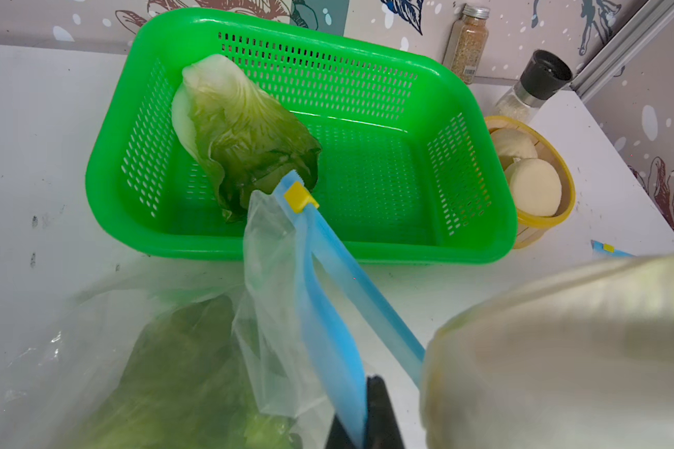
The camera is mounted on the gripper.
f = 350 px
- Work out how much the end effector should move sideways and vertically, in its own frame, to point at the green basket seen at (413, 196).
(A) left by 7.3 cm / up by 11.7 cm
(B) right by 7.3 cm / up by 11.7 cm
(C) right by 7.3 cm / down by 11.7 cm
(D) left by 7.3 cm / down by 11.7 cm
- C
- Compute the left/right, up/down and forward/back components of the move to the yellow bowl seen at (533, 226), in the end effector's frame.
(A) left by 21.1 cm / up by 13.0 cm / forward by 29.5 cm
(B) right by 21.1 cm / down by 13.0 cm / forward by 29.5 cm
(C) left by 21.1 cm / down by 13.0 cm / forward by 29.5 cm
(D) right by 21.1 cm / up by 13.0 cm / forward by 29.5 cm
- B
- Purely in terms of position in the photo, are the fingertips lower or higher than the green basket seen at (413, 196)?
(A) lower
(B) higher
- A
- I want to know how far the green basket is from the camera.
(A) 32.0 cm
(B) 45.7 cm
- B
